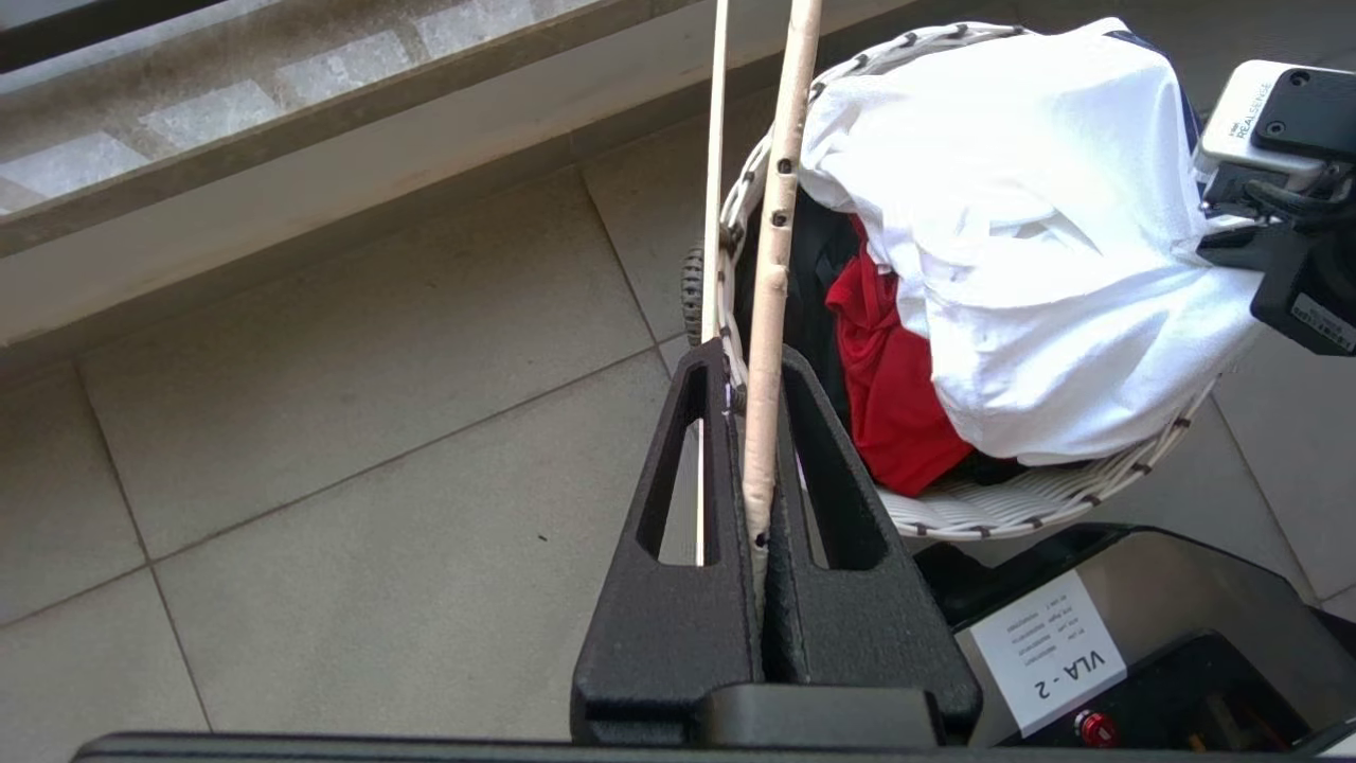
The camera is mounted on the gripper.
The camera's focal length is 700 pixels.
If the basket @ (958, 512) were pushed sideways toward the image's nearest edge, would it go left or right? Format: JSON
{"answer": "right"}

Hit the basket @ (958, 512) from its right side, as seen in the image: would it move toward the picture's middle? Format: JSON
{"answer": "yes"}

